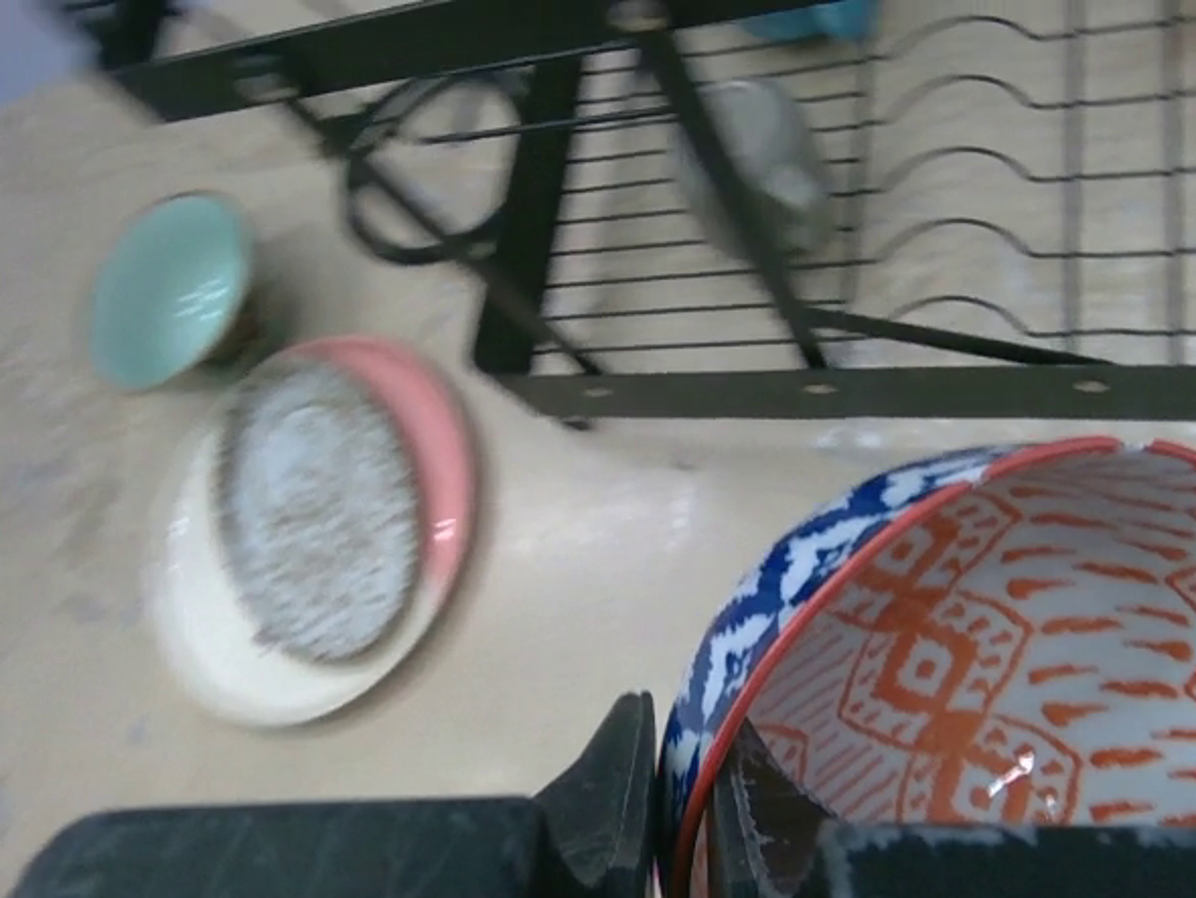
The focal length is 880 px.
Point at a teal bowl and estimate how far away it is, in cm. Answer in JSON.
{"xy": [173, 323], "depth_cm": 51.0}
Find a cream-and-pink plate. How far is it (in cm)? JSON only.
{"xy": [250, 684], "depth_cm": 45.1}
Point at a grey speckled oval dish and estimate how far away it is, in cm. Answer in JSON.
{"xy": [315, 495], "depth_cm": 45.9}
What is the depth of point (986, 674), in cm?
17.2
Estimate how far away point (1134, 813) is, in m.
0.164
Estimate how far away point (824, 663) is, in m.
0.162
